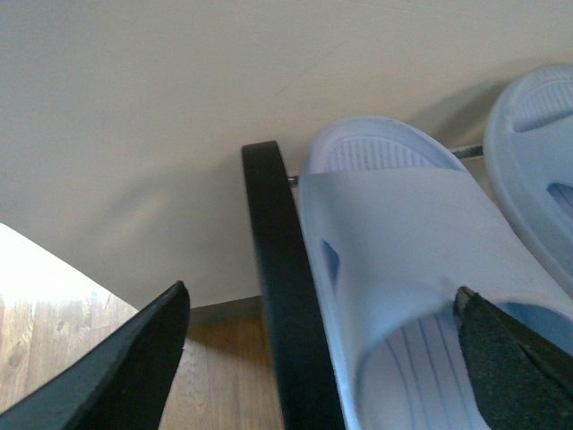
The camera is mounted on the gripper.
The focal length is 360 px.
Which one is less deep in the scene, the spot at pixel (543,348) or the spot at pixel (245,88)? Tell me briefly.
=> Should be the spot at pixel (543,348).
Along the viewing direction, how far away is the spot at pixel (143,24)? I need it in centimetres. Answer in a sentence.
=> It's about 16.7 cm away.
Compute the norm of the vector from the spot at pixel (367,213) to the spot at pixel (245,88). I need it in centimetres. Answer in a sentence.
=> It comes to 11.2 cm.
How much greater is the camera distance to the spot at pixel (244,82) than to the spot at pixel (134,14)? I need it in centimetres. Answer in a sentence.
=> That's about 4.3 cm.
